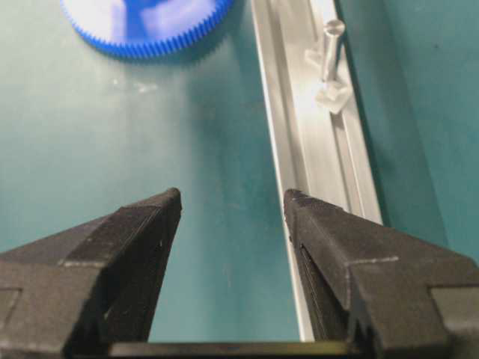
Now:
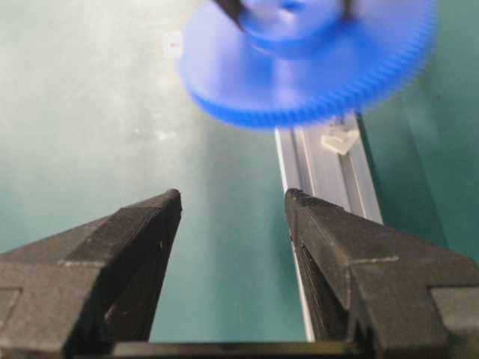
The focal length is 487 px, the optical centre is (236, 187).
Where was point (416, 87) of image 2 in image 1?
[413, 35]
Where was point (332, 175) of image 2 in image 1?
[323, 135]
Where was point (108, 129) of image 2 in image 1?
[83, 81]
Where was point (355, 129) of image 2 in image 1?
[348, 84]
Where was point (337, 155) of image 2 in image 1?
[329, 114]
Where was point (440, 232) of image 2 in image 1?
[432, 194]
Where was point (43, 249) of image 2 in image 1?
on the gripper
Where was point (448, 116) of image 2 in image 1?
[446, 69]
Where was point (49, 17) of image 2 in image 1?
out of view
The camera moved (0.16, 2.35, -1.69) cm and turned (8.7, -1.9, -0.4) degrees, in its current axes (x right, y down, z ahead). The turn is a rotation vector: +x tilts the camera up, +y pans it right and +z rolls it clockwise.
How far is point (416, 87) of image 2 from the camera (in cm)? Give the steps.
Same point in image 1: (413, 35)
Lens distortion: small
Corrected for the turn = (413, 35) rotated by (-8.7, 1.9, 0.4) degrees = (426, 113)
Shift in y = 113 − 87 = 26 px
Pixels from centre = 113 − 187 = -74 px
Depth = (focal length × move down − pixels from centre × move ahead) ÷ shift = (487 × 2.35 − (-74) × (-1.69)) ÷ 26 = (1144.45 − 125.06) ÷ 26 = 1019.39 ÷ 26 = 39.2 cm
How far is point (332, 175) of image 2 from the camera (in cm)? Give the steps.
Same point in image 1: (323, 135)
Lens distortion: small
Corrected for the turn = (323, 135) rotated by (-8.7, 1.9, 0.4) degrees = (339, 210)
Shift in y = 210 − 175 = 35 px
Pixels from centre = 210 − 187 = 23 px
Depth = (focal length × move down − pixels from centre × move ahead) ÷ shift = (487 × 2.35 − 23 × (-1.69)) ÷ 35 = (1144.45 − (-38.87)) ÷ 35 = 1183.32 ÷ 35 = 33.8 cm
